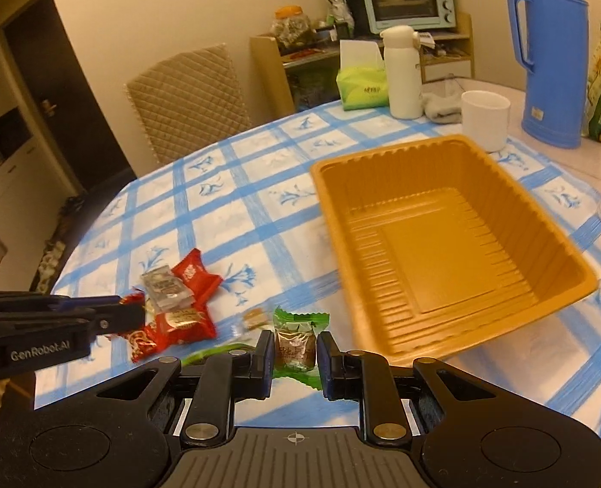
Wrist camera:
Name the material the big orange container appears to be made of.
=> Plastic.
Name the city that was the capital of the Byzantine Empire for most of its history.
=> Constantinople was the capital of the Byzantine Empire for most of its history.
From the camera, how far is the green wrapped snack @ <298, 338>? Use cm.
=> 12.8 cm.
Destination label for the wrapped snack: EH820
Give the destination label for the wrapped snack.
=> The destination label for the wrapped snack is EH820.
please estimate depth for the quilted chair @ <188, 103>
Use cm.
=> 113.0 cm.
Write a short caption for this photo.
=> A robotic gripper holds a small wrapped snack above a table with a checked blue and white cloth.
Which of the white bottle @ <401, 73> and the orange plastic tray @ <442, 162> is the camera farther from?
=> The white bottle.
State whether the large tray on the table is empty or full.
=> The large tray is empty.
